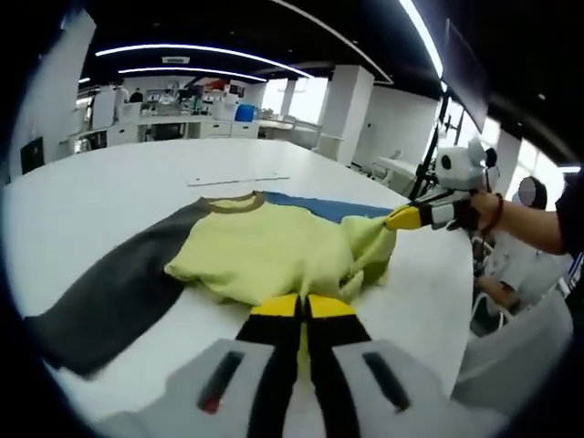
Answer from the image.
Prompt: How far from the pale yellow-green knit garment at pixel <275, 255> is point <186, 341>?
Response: 16.0 cm

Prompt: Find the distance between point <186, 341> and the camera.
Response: 12.4 cm

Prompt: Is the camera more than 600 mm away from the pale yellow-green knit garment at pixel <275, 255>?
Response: No

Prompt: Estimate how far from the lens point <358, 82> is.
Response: 363.5 cm

